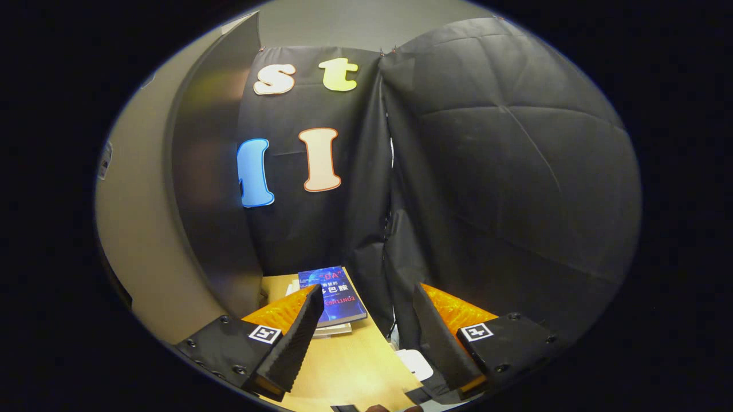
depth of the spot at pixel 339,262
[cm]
About 91.3 cm.
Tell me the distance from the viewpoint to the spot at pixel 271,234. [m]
The spot at pixel 271,234 sits about 0.718 m away.
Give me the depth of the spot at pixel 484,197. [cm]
It's about 42.5 cm away.
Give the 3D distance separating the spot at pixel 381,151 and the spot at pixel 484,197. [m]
Estimated: 0.551 m.
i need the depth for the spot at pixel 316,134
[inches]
Roughly 28.3 in.
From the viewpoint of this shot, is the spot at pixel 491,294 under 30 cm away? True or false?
False.
